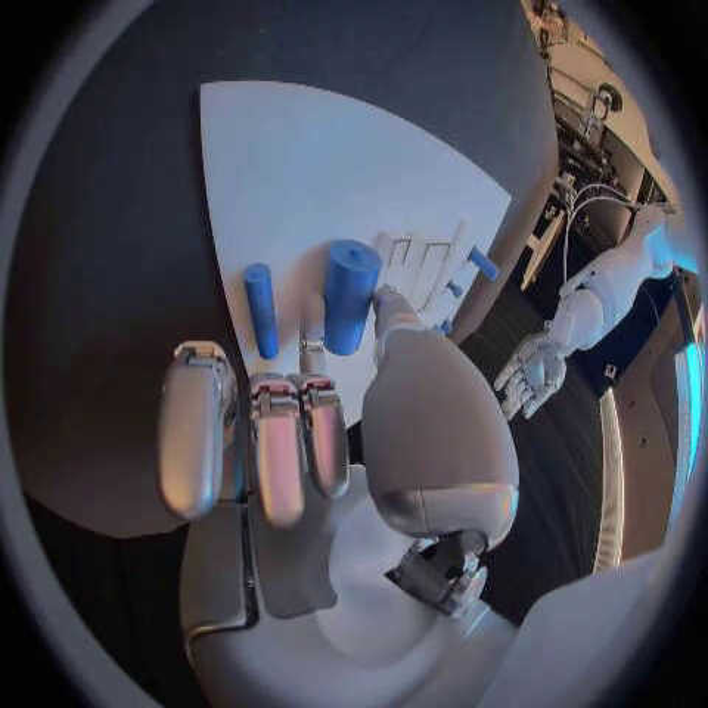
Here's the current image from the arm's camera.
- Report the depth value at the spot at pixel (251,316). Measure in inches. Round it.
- The depth of the spot at pixel (251,316) is 4 inches.
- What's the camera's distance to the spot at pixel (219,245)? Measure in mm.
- The spot at pixel (219,245) is at a depth of 80 millimeters.
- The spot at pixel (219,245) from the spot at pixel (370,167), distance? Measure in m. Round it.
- A string stretched from the spot at pixel (219,245) to the spot at pixel (370,167) would measure 0.09 meters.
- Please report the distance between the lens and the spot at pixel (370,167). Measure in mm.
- The camera sees the spot at pixel (370,167) at a depth of 100 millimeters.
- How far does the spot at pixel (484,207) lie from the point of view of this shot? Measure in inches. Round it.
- Along the camera's viewing axis, the spot at pixel (484,207) is 8 inches out.
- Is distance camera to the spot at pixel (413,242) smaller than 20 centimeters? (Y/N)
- Y
